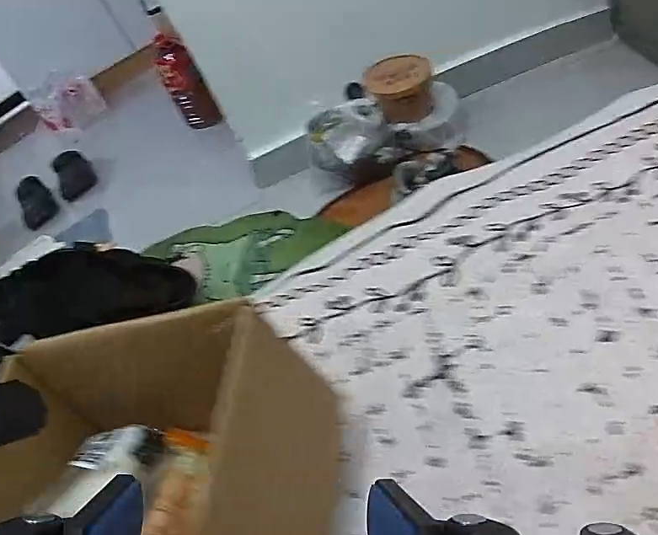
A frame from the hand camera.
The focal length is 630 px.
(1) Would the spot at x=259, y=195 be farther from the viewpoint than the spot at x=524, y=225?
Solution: yes
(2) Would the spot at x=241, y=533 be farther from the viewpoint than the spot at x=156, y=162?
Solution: no
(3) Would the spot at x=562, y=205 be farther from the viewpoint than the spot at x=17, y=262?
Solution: no
